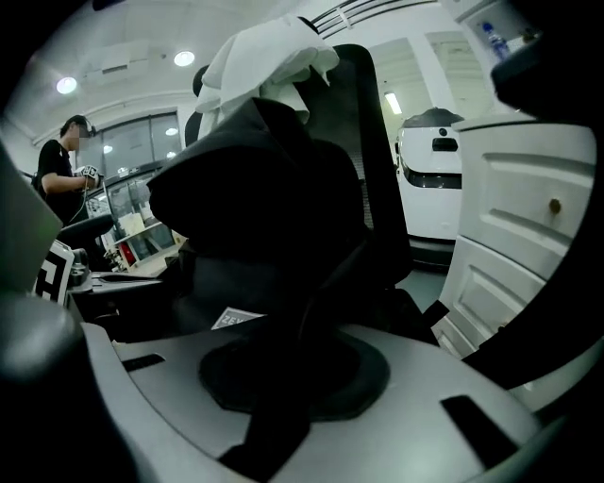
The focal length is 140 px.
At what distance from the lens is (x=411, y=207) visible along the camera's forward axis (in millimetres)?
801

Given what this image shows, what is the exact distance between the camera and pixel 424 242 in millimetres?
801

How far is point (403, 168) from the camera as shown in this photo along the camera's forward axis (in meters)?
0.762

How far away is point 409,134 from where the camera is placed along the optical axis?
24.95 inches

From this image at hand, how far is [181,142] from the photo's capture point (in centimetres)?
28.9

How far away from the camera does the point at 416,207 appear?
2.536 feet

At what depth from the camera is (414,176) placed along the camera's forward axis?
28.02 inches

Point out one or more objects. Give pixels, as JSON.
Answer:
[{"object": "bag", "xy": [255, 208]}, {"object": "person", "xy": [61, 159]}]
